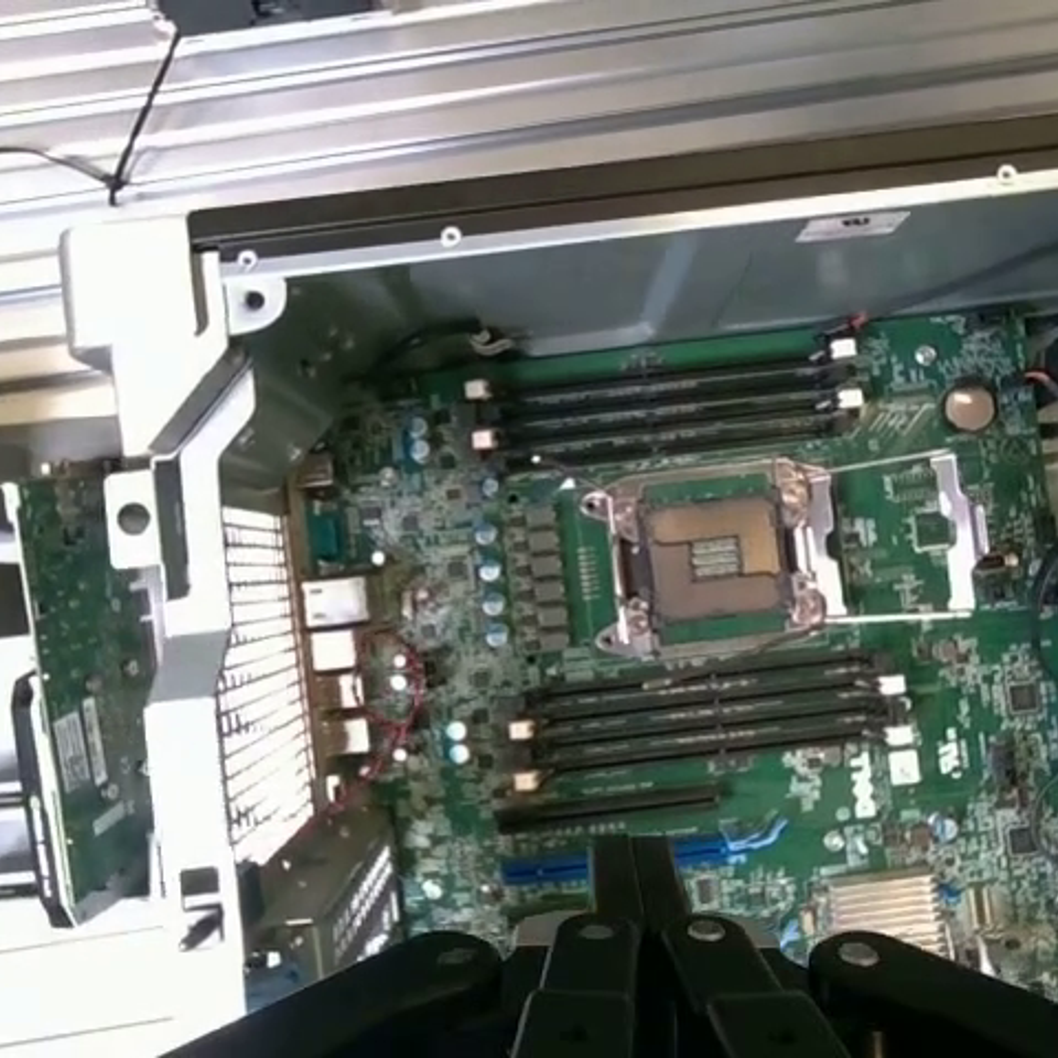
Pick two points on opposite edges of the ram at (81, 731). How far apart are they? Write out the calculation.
Physical size ≈ 15.9 cm
Endpoints: (80, 922), (84, 475)
Apparent size = √((84 − 80)² + (922 − 475)²) = 447 px
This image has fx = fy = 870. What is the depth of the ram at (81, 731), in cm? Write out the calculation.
Depth = focal length × physical size ÷ apparent size = 870 × 15.9 ÷ 447 = 30.9 cm
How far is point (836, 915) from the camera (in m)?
0.348
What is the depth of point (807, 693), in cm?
35.3
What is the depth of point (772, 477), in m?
0.358
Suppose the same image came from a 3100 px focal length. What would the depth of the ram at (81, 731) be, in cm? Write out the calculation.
Depth = focal length × physical size ÷ apparent size = 3100 × 15.9 ÷ 447 = 110.3 cm
